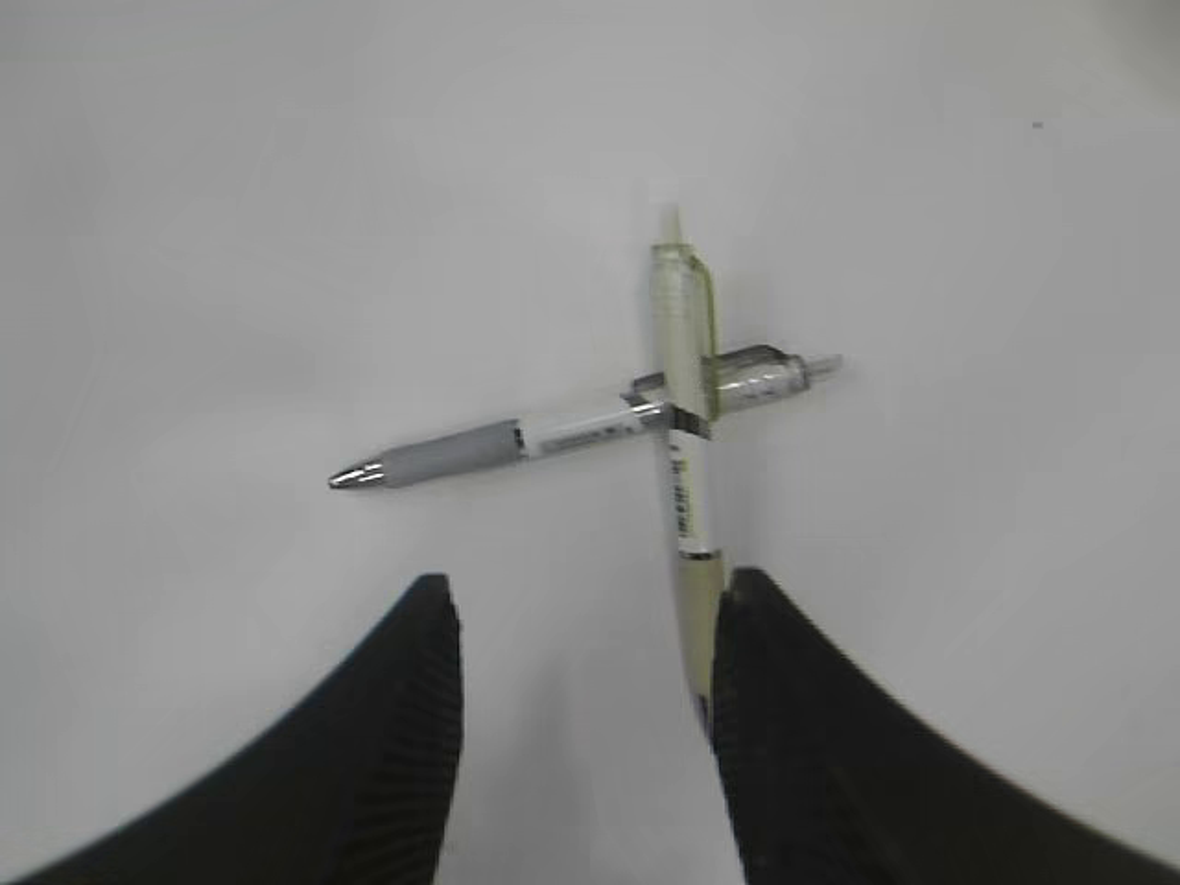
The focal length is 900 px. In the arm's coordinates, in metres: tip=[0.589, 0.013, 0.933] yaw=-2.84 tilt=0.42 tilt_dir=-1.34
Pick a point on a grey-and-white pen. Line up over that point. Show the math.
Grey-and-white pen: pixel (756, 377)
Going straight down, the gripper lands at: (559, 489)
Error right in the picture ≈ 0.056 m
Error up in the picture ≈ 0.033 m
Picture right, in the arm's axes = (cos(yaw), sin(yaw)) = (cos(-2.84), sin(-2.84)) = (-0.955, -0.297)
Picture up, in the arm's axes = (-sin(yaw), cos(yaw)) = (0.297, -0.955)
Move = error right · picture right + error up · picture up = 0.056 · (-0.955, -0.297) + 0.033 · (0.297, -0.955) = (-0.044, -0.048) m
Target = tip + move = (0.589, 0.013) + (-0.044, -0.048) = (0.545, -0.035) m
Distance to move = √((-0.044)² + (-0.048)²) = 0.065 m
Lined up already (within 0.02 m)? 0.065 ≥ 0.02, so no
